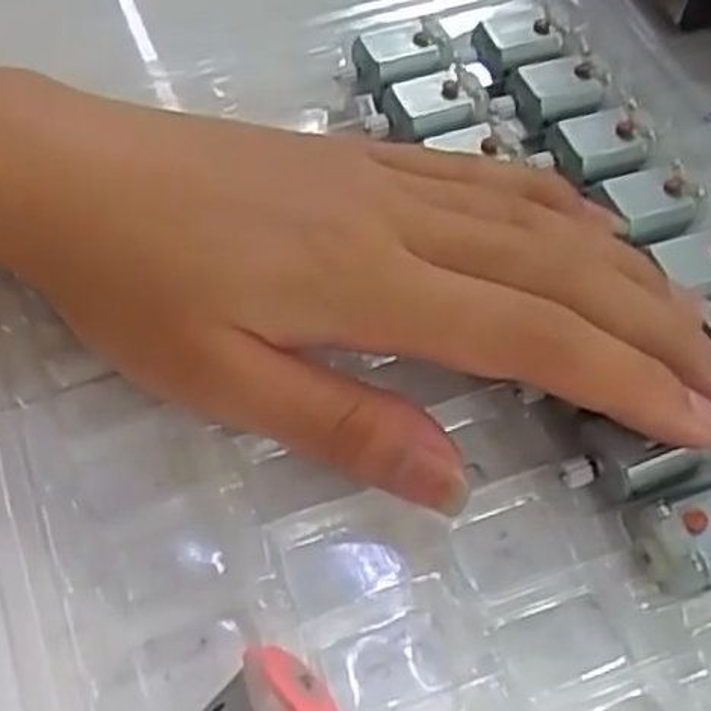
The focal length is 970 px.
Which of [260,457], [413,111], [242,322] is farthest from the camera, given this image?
[413,111]

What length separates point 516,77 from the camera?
0.903 ft

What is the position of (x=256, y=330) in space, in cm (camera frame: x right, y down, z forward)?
(-2.1, -0.5, 19.6)

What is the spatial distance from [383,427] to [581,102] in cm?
12.4

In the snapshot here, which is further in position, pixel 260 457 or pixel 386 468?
pixel 260 457

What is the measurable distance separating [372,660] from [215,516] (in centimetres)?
4.5

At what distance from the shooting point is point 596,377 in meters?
0.199

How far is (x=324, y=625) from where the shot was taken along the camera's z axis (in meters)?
0.202

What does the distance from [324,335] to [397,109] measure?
9.6 centimetres

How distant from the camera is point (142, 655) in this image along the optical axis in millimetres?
198

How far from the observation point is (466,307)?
0.200 metres

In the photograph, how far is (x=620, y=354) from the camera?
0.658ft

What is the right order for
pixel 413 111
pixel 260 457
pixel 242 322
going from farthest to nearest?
1. pixel 413 111
2. pixel 260 457
3. pixel 242 322

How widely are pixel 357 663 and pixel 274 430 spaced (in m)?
0.051

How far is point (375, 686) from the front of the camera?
0.197 metres

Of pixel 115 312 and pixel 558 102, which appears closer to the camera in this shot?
pixel 115 312

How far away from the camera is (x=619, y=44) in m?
0.297

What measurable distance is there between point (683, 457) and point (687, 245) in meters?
0.060

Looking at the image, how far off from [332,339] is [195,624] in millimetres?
66

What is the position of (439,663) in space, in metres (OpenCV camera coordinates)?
(0.017, 0.063, 0.200)

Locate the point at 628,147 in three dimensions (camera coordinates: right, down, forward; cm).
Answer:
(7.1, -5.5, 26.3)

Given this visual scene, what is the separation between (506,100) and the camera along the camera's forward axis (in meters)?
0.274

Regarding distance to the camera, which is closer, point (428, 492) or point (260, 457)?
point (428, 492)
